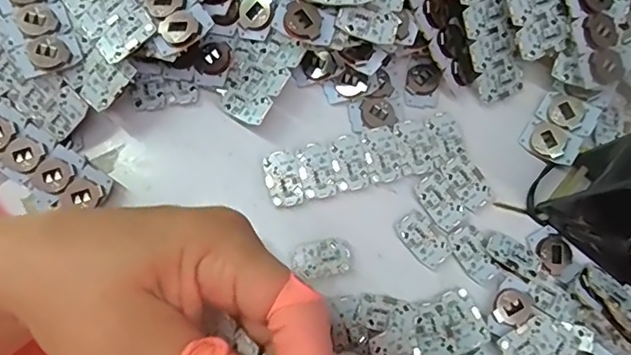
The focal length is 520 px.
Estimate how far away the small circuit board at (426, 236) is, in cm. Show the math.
Opposite edges: (403, 216), (443, 262)
Actual span: about 3.2 cm
Span in pixels = sqrt((443 - 403)^2 + (262 - 216)^2) = 61 px
Depth = focal length * actual span / span in pixels = 520 * 3.2 / 61 = 27.3 cm
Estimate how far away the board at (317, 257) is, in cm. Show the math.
Opposite edges: (290, 267), (351, 254)
Actual span: about 3.2 cm
Span in pixels = sqrt((351 - 290)^2 + (267 - 254)^2) = 62 px
Depth = focal length * actual span / span in pixels = 520 * 3.2 / 62 = 26.8 cm
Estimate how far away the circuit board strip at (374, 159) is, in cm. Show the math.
Opposite edges: (265, 183), (461, 135)
Actual span: about 10.9 cm
Span in pixels = sqrt((461 - 265)^2 + (183 - 135)^2) = 202 px
Depth = focal length * actual span / span in pixels = 520 * 10.9 / 202 = 28.1 cm
